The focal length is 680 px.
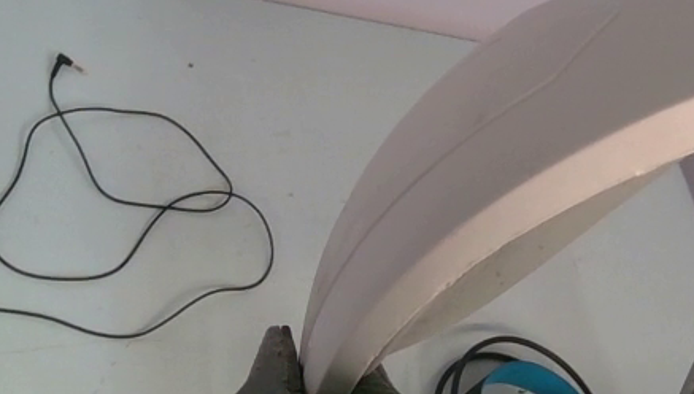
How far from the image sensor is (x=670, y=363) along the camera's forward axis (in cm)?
75.5

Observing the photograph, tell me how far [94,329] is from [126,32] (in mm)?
307

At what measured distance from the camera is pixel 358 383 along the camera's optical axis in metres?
0.104

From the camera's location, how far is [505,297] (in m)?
0.705

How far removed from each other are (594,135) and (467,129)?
1.9 cm

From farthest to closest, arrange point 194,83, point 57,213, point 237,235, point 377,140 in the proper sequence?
1. point 377,140
2. point 194,83
3. point 237,235
4. point 57,213

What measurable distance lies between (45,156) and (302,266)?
9.48 inches

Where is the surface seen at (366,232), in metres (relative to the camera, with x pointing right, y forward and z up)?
(0.003, 0.102, -0.005)

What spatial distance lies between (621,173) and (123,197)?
1.824ft

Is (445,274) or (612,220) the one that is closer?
(445,274)

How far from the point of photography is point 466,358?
2.078 feet

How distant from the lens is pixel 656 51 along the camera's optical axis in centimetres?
8.4

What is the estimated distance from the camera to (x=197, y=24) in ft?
2.364

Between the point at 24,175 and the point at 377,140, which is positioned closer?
the point at 24,175

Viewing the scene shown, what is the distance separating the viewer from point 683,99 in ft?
0.256

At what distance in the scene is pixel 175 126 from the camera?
64.7cm

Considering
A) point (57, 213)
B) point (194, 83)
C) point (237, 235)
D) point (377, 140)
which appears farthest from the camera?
point (377, 140)

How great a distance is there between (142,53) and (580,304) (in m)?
0.526

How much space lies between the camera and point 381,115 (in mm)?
765

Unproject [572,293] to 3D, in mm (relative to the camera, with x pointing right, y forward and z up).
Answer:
(248, 748, -106)

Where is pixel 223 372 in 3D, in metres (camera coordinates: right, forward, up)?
(-0.101, 0.545, -0.143)

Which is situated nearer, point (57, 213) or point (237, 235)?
point (57, 213)

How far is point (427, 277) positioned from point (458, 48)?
2.683 feet
